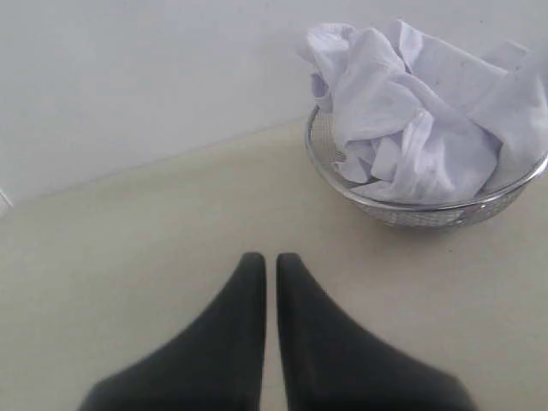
is the camera less than 10 cm away from the basket at column 428, row 212
Answer yes or no. No.
is the camera less than 14 cm away from the T-shirt at column 419, row 111
Answer yes or no. No.
is the camera less than 20 cm away from pixel column 511, row 376
Answer yes or no. No.
is the camera less than 44 cm away from pixel column 116, row 154
Answer yes or no. No.
